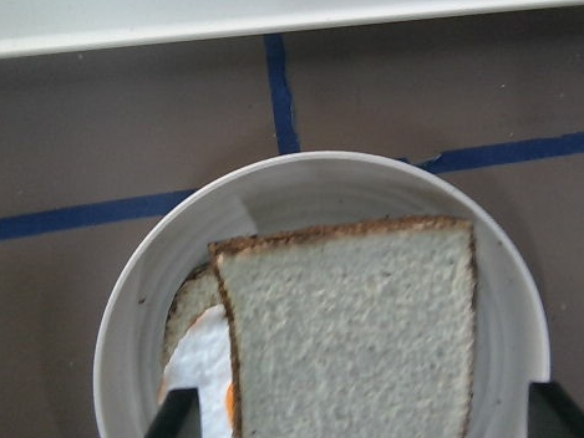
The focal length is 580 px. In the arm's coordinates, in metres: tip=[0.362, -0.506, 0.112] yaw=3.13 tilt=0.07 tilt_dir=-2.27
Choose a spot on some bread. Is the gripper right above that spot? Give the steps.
Bread: at (353, 316)
Where the gripper would land: (339, 331)
Gap right in the image ≈ 0.006 m
Gap up in the image ≈ 0.006 m
Image right, in the arm's axes = (cos(yaw), sin(yaw)) = (cos(3.13), sin(3.13)) = (-1.000, 0.012)
Image up, in the arm's axes = (-sin(yaw), cos(yaw)) = (-0.012, -1.000)
Move = gap right * image right + gap up * image up = 0.006 * (-1.000, 0.012) + 0.006 * (-0.012, -1.000) = (-0.006, -0.006) m
Target = tip + move = (0.362, -0.506) + (-0.006, -0.006) = (0.356, -0.512) m
Length of the move = sqrt((-0.006)^2 + (-0.006)^2) = 0.008 m
Lined up (within 0.02 m)? 0.008 < 0.02, so yes
